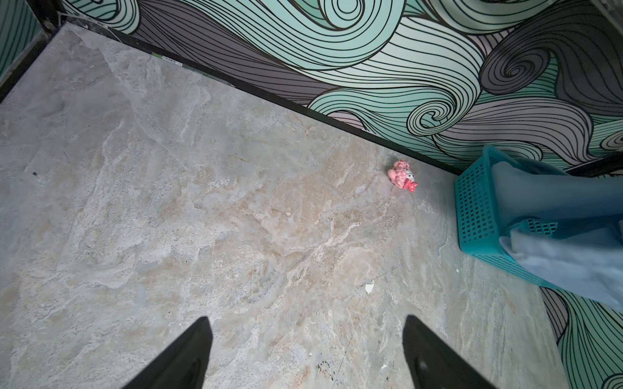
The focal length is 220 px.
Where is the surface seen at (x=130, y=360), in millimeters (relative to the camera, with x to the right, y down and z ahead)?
(-199, 170, 245)

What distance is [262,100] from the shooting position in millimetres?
438

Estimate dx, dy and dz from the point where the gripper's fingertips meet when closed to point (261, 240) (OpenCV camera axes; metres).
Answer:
(-0.070, 0.011, 0.251)

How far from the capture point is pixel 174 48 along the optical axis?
16.12 inches

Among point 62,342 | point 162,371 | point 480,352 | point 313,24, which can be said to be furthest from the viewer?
point 480,352

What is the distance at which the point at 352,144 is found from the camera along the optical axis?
0.492 metres

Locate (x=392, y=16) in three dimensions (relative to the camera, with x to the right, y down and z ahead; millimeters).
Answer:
(137, -272, 348)

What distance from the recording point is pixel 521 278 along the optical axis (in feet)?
1.868

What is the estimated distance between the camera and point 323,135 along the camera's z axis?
47.0cm

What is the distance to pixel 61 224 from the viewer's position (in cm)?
26.1

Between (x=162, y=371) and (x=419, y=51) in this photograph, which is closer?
(x=162, y=371)

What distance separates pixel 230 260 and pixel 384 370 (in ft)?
0.976

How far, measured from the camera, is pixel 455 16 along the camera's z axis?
340 millimetres

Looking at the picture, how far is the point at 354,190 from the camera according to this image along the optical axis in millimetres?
451

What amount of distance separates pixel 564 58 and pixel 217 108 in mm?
610

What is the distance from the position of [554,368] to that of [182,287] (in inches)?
32.13

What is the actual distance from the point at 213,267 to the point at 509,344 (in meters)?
0.638

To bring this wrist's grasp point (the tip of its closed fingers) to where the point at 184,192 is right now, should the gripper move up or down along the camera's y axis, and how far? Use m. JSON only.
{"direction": "up", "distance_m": 0.060}

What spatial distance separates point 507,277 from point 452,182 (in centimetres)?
25.7

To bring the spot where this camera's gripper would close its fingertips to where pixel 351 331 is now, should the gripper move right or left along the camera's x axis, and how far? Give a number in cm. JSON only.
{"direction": "right", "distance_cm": 7.3}

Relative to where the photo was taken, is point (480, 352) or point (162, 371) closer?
point (162, 371)

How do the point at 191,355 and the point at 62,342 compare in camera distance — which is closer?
the point at 191,355

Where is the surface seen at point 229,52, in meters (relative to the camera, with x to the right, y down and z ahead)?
(-0.144, -0.257, 0.408)

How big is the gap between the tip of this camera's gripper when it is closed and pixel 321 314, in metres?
0.277

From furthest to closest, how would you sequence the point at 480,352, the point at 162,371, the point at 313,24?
the point at 480,352 → the point at 313,24 → the point at 162,371

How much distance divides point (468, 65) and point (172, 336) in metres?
0.618

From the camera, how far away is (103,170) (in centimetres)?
29.6
